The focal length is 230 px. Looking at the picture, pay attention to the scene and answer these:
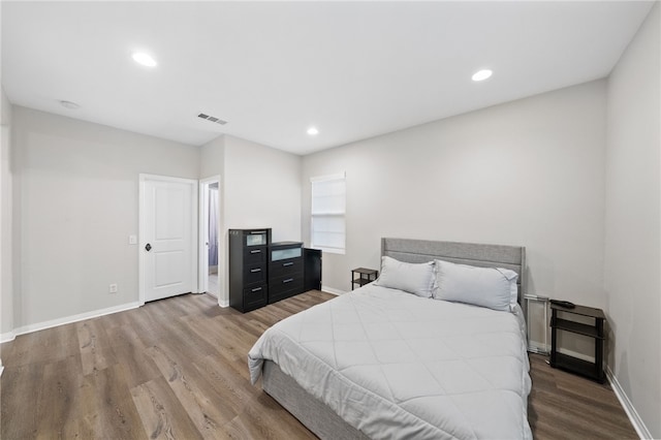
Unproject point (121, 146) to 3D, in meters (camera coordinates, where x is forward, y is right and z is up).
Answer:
(3.60, -3.23, 1.14)

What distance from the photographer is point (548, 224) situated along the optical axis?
2449 millimetres

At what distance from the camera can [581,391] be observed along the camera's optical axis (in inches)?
75.6

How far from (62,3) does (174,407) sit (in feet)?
9.32

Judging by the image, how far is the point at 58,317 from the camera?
3074 mm

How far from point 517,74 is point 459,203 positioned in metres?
1.42

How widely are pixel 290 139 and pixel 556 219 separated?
145 inches

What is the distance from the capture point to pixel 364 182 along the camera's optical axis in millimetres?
3980

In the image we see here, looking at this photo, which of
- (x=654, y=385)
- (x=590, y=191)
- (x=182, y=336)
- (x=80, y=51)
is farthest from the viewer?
(x=182, y=336)

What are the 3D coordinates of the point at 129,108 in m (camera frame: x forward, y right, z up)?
(2.93, -2.52, 1.39)

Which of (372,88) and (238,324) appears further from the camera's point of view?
(238,324)

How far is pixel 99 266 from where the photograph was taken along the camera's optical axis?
3400mm

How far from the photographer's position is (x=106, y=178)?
11.4 feet

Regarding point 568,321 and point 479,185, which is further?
point 479,185

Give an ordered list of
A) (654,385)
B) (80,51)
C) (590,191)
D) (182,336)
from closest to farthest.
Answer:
(654,385) → (80,51) → (590,191) → (182,336)

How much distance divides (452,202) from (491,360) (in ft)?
6.70

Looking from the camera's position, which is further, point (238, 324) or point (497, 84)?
point (238, 324)

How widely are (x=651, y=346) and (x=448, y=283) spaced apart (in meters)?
1.30

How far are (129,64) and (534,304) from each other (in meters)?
4.64

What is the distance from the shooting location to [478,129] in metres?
2.87

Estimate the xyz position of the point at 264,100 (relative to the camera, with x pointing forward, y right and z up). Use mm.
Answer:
(2705, -759, 1381)

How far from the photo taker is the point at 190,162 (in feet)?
14.3

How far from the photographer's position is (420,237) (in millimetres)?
3336
